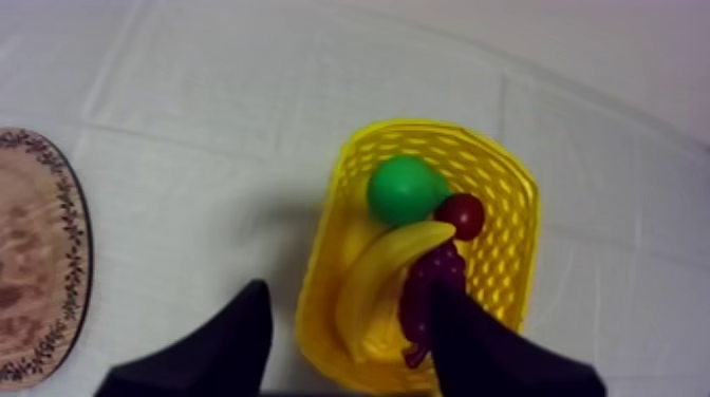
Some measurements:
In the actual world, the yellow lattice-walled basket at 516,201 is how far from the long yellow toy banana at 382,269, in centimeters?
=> Just about 13.1 cm.
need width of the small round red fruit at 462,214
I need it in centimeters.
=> It's about 4.4 cm across.
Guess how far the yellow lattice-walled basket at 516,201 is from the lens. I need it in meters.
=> About 0.345 m from the camera.
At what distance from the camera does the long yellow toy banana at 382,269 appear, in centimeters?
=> About 34.4 cm.
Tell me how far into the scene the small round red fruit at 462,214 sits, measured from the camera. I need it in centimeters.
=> About 36.6 cm.
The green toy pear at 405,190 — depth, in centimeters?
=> Depth: 34.8 cm.
